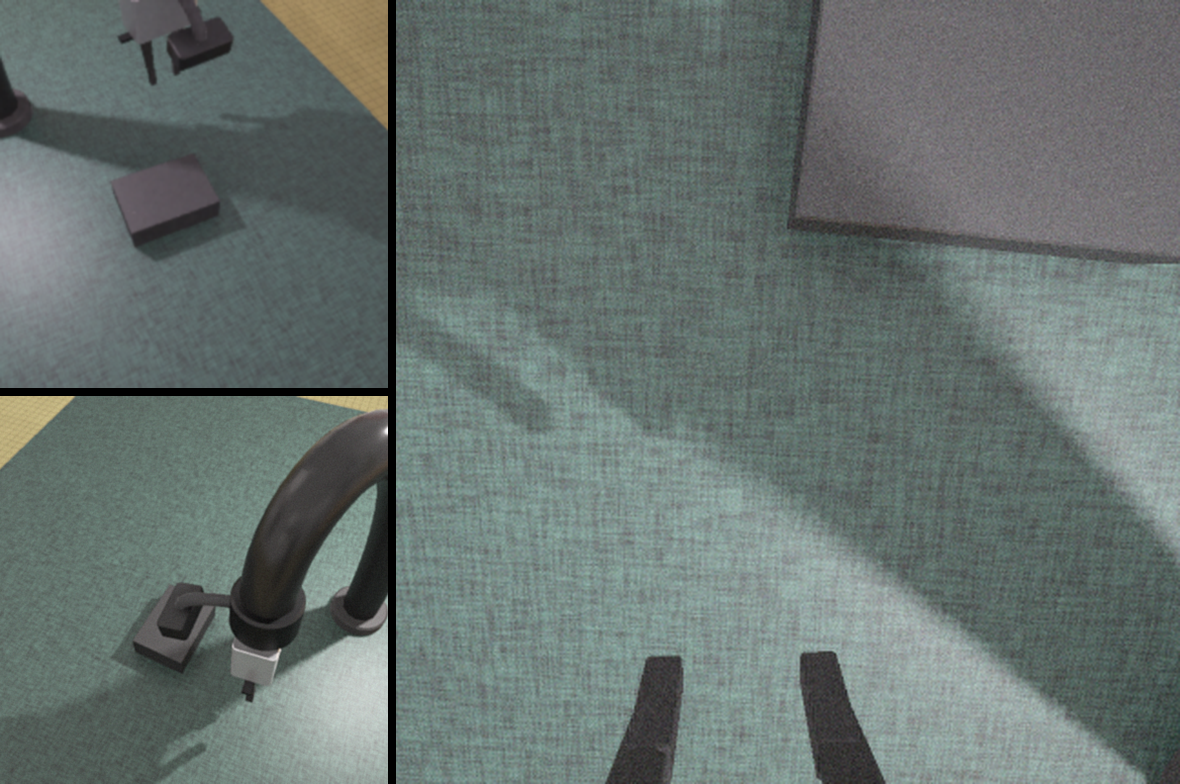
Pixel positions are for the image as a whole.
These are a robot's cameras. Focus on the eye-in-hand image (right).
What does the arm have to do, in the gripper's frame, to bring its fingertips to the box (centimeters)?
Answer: right 7.8 centimetres, up 14.0 centimetres, forward 3.0 centimetres
